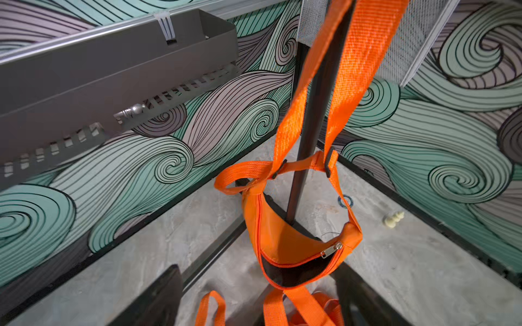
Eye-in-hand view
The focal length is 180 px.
Q: How far past the fingertips, in the pointing direction, is the slotted grey duct near (426,15)?
A: roughly 28.6 cm
Q: Under 20 cm from my fingertips to the strap near (204,306)?
A: no
Q: How far left or right should I steer the arm to line up with the slotted grey duct near (426,15)?
A: right: 26.0 cm
